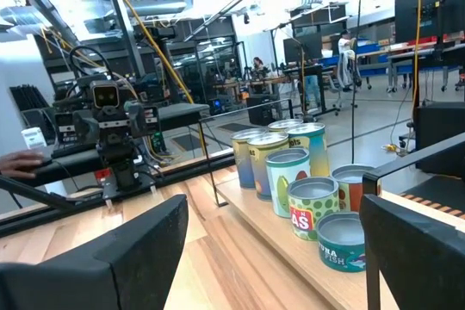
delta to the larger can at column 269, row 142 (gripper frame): Right: 0.016 m, down: 0.075 m, forward: 0.314 m.
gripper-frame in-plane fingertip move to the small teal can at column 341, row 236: Right: 0.083 m, down: 0.126 m.
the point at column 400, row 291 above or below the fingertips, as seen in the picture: Below.
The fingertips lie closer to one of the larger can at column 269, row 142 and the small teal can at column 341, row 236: the small teal can.
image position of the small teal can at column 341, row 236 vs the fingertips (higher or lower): Lower.
